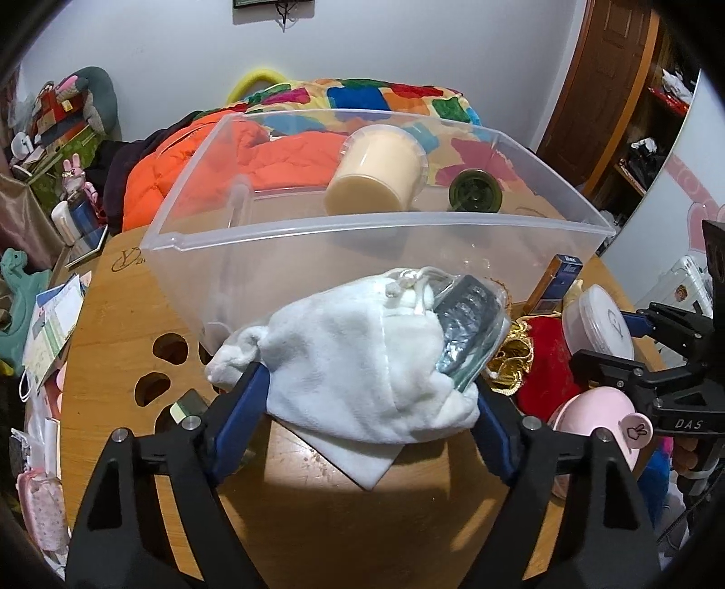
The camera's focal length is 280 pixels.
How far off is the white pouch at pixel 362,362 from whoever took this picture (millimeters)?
86
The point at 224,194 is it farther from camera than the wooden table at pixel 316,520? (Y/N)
Y
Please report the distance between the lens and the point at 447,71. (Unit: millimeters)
1280
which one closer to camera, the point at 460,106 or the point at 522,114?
point at 460,106
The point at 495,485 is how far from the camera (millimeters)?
99
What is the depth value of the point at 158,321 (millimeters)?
136
